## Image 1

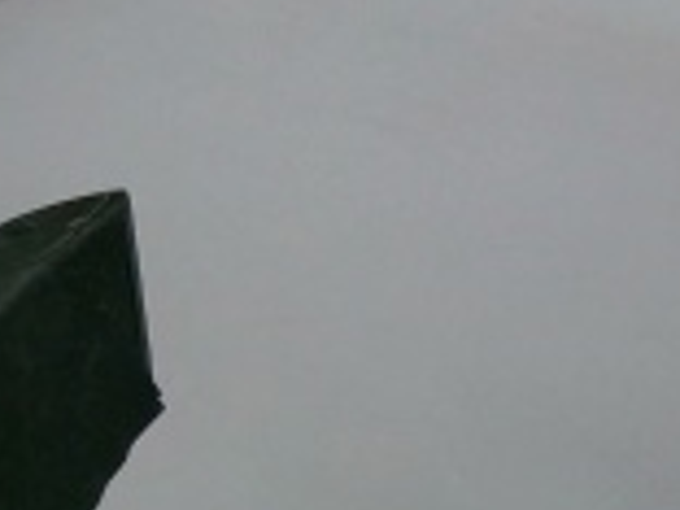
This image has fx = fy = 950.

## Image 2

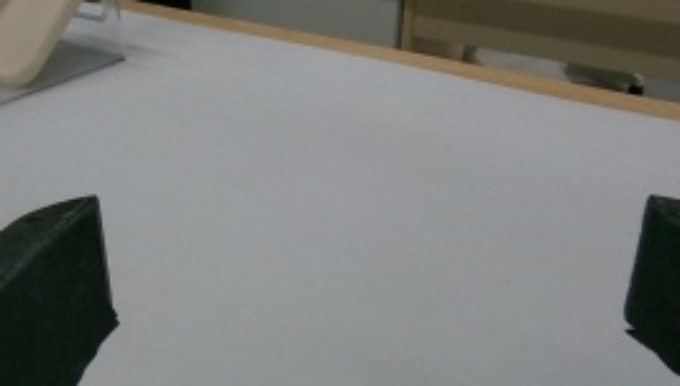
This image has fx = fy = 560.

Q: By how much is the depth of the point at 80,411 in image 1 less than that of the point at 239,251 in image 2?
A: 6.3 in
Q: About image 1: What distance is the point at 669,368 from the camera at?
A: 8.1 in
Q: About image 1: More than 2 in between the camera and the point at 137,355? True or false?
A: True
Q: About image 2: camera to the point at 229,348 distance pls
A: 7.9 in
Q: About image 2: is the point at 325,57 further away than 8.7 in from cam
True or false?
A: True
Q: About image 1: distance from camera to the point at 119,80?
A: 13.1 in
